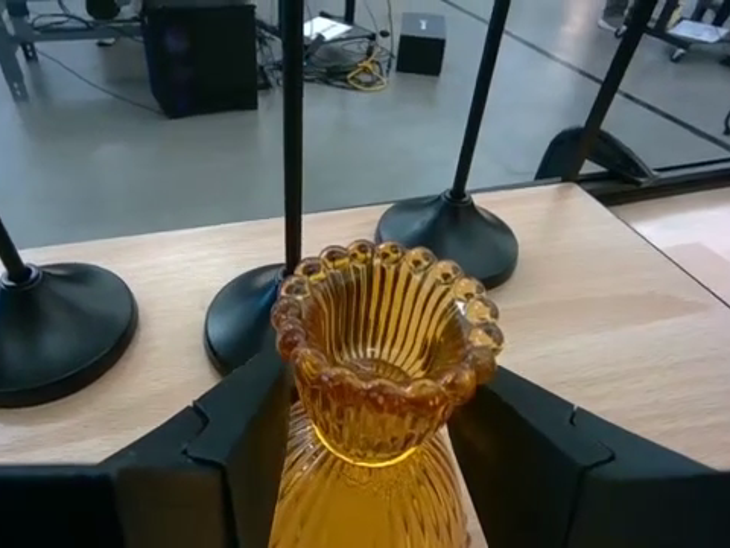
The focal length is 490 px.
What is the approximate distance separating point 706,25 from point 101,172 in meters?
3.831

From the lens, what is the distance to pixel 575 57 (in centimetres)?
336.7

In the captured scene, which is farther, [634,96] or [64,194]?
[634,96]

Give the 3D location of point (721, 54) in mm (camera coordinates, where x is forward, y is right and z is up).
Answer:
(3531, 2395, 1483)

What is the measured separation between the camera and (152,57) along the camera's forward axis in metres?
2.133

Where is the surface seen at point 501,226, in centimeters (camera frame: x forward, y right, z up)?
(26.5, 7.1, 2.5)

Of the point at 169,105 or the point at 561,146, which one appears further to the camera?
the point at 169,105

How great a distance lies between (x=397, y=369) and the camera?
10.2 centimetres

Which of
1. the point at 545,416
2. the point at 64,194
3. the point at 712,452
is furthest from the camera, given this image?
the point at 64,194

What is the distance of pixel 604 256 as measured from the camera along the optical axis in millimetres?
271

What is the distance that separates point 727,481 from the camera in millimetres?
42

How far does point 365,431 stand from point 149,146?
2282mm

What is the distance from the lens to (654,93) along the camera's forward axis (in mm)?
2969

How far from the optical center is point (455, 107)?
8.790ft

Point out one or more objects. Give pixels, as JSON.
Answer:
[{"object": "amber glass holder", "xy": [382, 382]}]

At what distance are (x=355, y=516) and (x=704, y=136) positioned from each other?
3058mm

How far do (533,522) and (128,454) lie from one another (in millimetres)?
56

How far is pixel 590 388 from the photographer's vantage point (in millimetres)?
197
